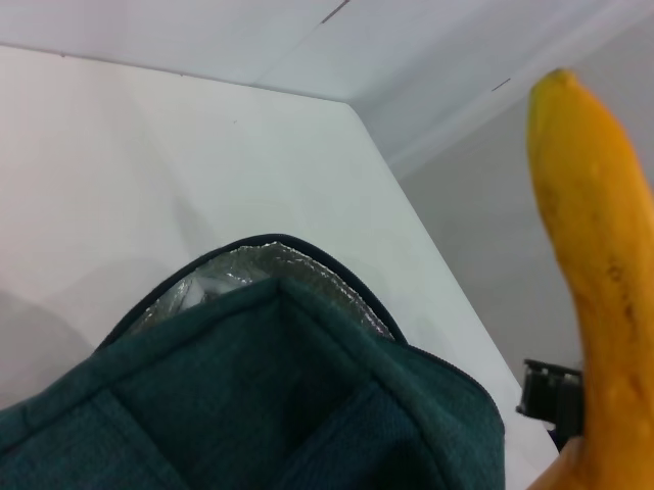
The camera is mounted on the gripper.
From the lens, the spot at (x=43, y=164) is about 375mm away.
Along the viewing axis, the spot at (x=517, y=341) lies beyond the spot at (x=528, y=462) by 638mm.
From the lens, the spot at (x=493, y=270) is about 1369mm away.
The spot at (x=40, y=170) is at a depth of 372mm.
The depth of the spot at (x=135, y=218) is 415mm.
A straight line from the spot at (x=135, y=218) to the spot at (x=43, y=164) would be 66mm long.
